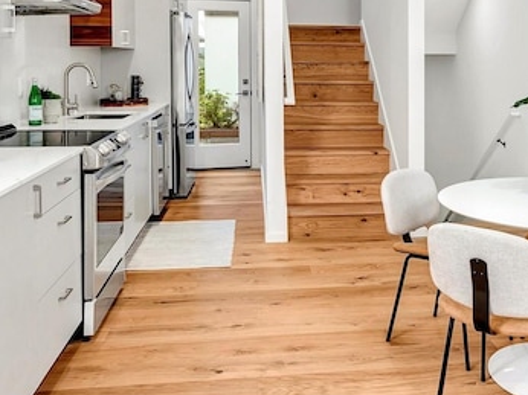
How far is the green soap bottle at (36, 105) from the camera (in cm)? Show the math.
Edge pixels: (34, 79), (35, 125)
Physical size ≈ 26.7 cm
Size in the image = sqrt((35 - 34)^2 + (125 - 79)^2) = 46 px
Focal length ≈ 700 px
Depth = focal length * physical size / size in the image = 700 * 26.7 / 46 = 406.3 cm
